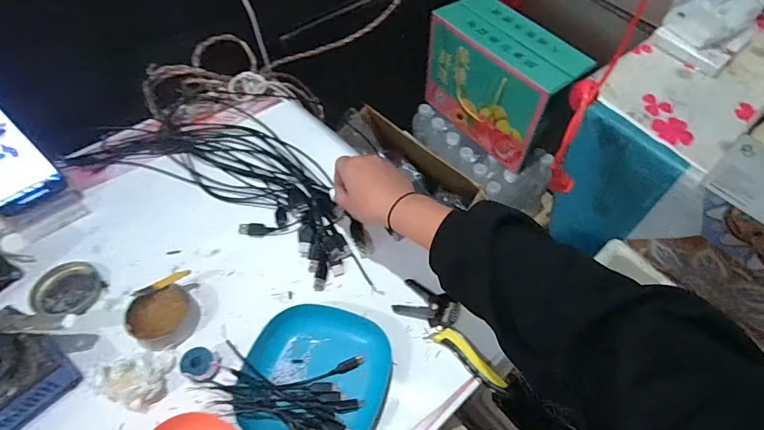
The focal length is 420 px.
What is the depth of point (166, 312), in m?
0.43
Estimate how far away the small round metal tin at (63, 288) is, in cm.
47.0
